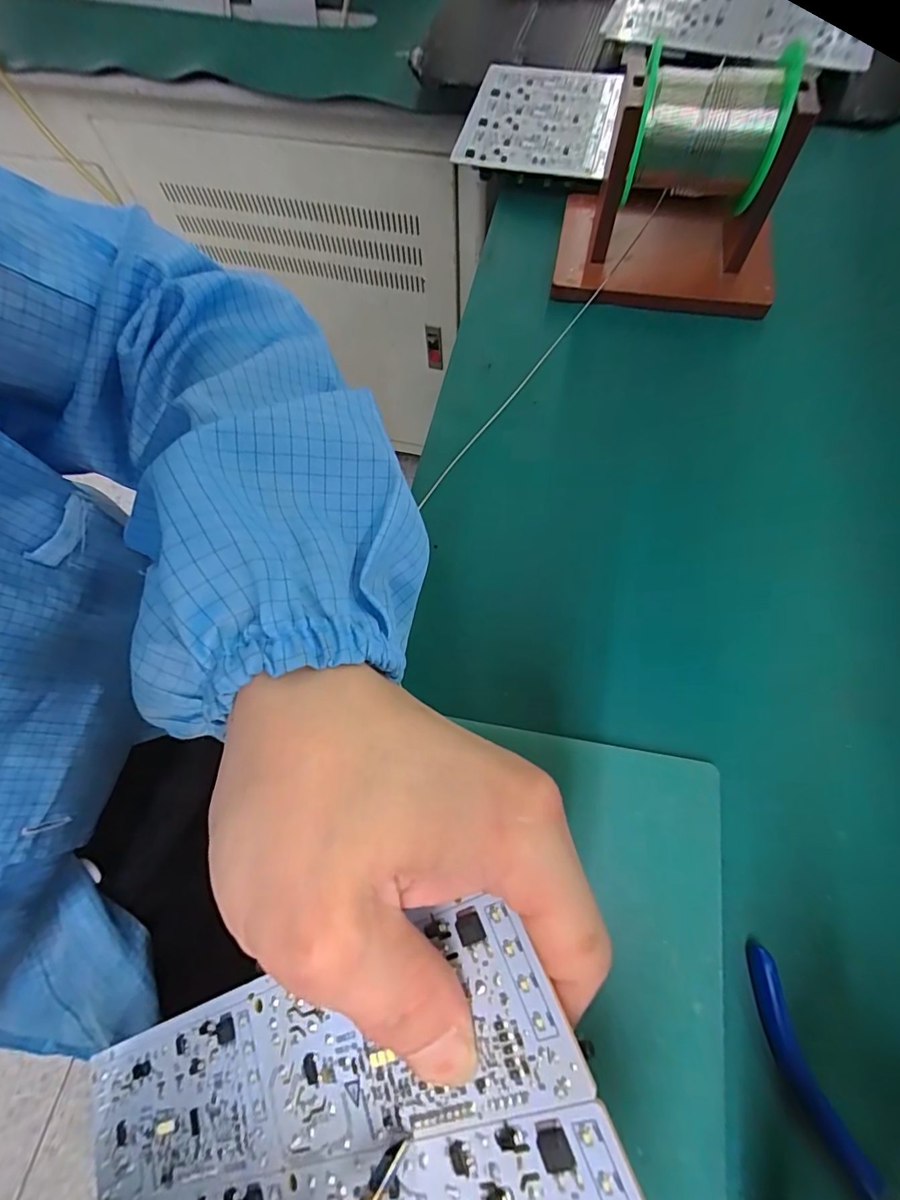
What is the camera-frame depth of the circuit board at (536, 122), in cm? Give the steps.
Edges: (468, 112), (613, 129)
Physical size across the line of sight ≈ 11.1 cm
Size in pixels = sqrt((613 - 468)^2 + (129 - 112)^2) = 146 px
Focal length ≈ 480 px
Distance from the camera = focal length * physical size / size in pixels = 480 * 11.1 / 146 = 36.5 cm
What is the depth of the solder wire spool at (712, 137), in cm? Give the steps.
Edges: (620, 205), (803, 43)
Physical size across the line of sight ≈ 13.6 cm
Size in pixels = sqrt((803 - 620)^2 + (205 - 43)^2) = 244 px
Distance from the camera = focal length * physical size / size in pixels = 480 * 13.6 / 244 = 26.8 cm
